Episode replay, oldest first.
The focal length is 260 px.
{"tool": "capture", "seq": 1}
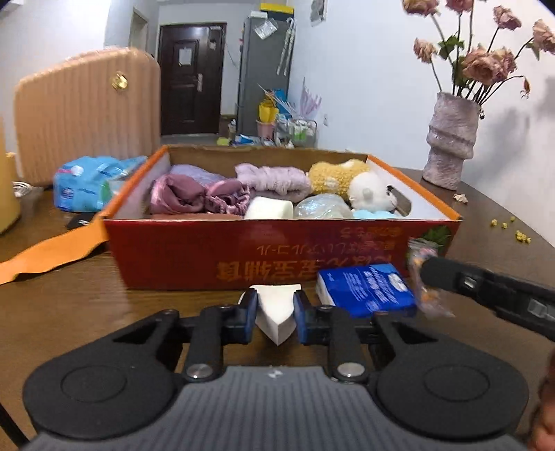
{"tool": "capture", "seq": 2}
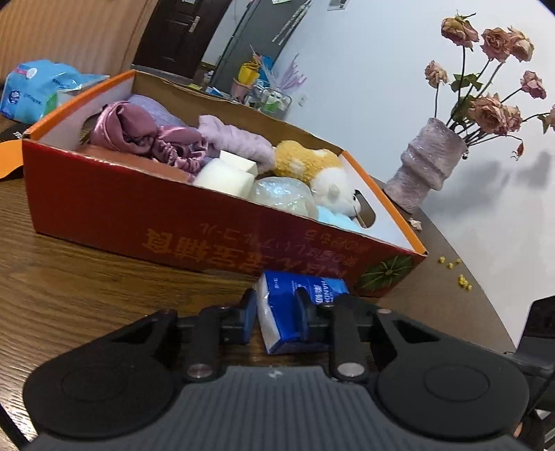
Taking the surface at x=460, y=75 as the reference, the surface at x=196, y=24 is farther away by 267.1 centimeters.
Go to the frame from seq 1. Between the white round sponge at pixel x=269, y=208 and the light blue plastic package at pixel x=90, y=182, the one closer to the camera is the white round sponge.
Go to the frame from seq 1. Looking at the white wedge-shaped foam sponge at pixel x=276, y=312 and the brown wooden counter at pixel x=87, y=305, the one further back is the brown wooden counter.
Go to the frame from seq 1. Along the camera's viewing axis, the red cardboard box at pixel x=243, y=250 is 18.6 centimeters out.
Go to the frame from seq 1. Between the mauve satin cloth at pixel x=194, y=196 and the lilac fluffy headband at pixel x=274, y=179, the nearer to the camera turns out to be the mauve satin cloth.
